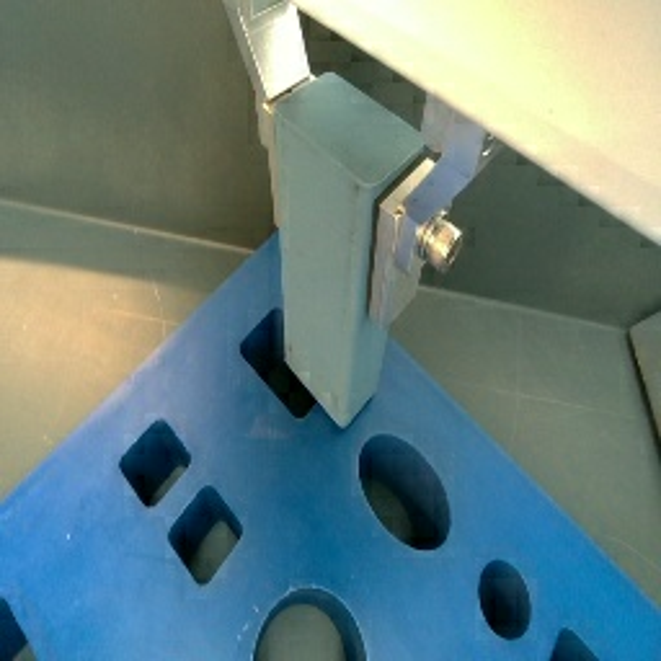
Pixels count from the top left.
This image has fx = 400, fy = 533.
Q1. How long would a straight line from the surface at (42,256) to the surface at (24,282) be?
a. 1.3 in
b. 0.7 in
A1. b. 0.7 in

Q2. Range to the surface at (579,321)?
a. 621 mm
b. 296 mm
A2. b. 296 mm

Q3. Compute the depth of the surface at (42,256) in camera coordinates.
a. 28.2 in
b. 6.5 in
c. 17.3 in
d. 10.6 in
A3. d. 10.6 in

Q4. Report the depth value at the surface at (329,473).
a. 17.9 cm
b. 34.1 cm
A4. a. 17.9 cm

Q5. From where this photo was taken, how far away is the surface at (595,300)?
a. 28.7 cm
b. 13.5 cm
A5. a. 28.7 cm

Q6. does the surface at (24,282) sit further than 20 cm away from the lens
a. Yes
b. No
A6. a. Yes

